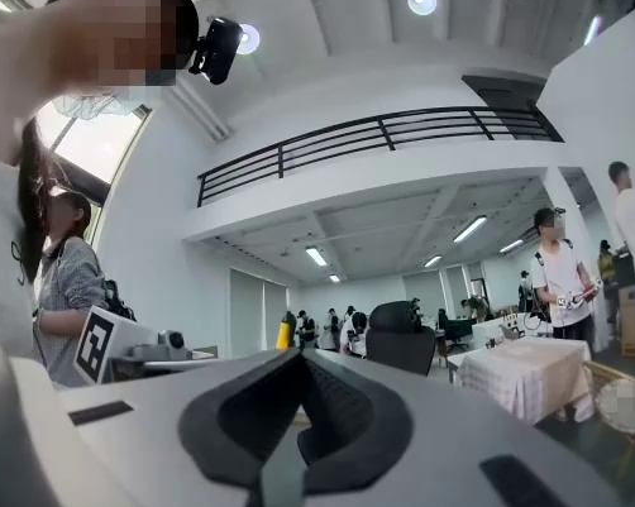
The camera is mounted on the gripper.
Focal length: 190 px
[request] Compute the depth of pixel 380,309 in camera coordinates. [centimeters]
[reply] 112.3
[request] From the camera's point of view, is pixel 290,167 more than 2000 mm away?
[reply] Yes.
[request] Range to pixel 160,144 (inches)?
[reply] 85.3
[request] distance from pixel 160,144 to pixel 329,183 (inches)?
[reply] 105.4
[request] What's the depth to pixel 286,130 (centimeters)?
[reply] 289.7
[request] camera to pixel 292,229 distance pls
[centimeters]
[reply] 321.3
